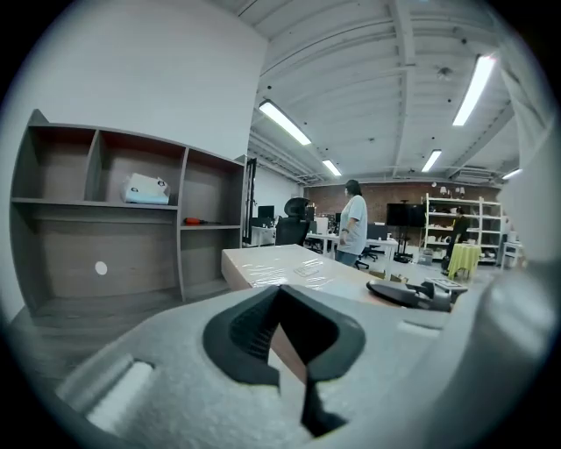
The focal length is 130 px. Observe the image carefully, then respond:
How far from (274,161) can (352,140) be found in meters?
2.227

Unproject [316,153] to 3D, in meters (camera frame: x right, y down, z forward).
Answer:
(0.936, -1.746, 3.106)

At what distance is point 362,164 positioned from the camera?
354.0 cm

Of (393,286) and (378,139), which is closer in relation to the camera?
(393,286)

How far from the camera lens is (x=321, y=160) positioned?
332.8 centimetres

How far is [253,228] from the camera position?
12.840 feet

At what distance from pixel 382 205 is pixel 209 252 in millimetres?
4999

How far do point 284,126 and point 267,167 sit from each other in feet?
7.925

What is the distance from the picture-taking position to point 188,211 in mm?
496

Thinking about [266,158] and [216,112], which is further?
[266,158]

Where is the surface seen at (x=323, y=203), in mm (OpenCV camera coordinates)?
(1620, -689, 4857)

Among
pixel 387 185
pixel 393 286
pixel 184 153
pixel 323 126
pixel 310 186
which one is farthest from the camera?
pixel 310 186

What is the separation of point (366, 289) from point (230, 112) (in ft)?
2.997

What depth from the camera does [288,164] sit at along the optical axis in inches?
160.94

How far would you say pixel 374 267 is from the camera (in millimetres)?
2589

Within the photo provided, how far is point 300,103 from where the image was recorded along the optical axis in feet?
5.548

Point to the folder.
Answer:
(304, 270)

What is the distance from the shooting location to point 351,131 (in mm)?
2178
